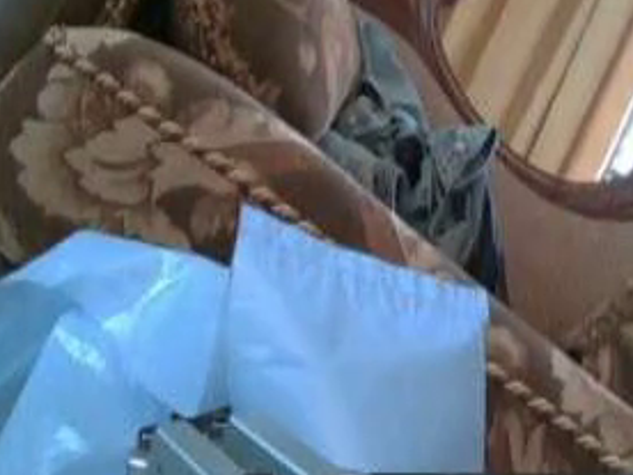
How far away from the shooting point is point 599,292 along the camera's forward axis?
1.470 m

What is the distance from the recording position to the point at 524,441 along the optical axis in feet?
2.093

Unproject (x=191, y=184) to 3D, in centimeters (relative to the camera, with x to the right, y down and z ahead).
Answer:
(-10.9, -3.7, 70.9)

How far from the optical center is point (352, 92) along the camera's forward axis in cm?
137.0

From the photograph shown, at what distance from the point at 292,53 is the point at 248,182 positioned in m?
0.247

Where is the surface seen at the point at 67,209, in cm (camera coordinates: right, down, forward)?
(-21.6, -2.1, 71.1)

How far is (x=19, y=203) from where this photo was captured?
0.721 m

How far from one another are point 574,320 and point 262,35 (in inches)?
33.83

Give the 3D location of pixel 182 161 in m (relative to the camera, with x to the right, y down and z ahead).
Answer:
(-0.118, -0.054, 0.713)

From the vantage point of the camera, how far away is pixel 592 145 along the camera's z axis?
2174mm

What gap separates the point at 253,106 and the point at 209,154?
77mm

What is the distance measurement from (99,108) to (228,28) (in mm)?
180

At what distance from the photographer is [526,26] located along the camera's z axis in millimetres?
2253

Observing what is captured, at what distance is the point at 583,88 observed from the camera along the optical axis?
2193 mm

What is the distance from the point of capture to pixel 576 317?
4.744 feet

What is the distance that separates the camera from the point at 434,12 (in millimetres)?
1699
